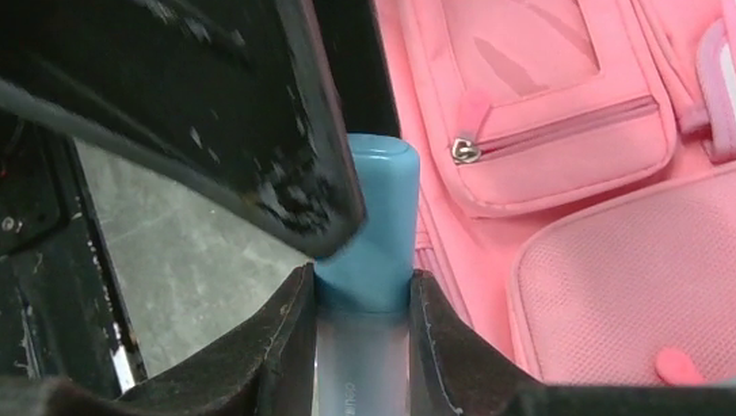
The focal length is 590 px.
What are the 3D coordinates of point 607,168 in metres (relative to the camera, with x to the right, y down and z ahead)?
(0.111, -0.018, 0.268)

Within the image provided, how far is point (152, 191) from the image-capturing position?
1.371 ft

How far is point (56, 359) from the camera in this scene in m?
0.397

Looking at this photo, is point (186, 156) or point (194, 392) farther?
point (186, 156)

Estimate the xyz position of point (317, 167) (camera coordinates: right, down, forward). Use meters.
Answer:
(-0.008, -0.007, 0.096)

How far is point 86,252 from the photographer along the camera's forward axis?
415 mm

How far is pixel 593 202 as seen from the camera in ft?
0.909

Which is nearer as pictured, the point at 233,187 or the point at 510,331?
the point at 233,187

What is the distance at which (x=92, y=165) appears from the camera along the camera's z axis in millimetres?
439

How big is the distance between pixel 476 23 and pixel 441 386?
263mm

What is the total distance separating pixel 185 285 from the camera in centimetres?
39.0

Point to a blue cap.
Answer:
[372,233]

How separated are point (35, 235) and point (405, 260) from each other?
37.6 cm

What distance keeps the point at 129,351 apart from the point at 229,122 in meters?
0.339

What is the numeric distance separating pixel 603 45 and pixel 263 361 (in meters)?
0.265

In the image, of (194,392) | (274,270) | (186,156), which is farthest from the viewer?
(274,270)

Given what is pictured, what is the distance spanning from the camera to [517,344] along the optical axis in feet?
0.838

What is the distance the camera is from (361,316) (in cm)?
13.7
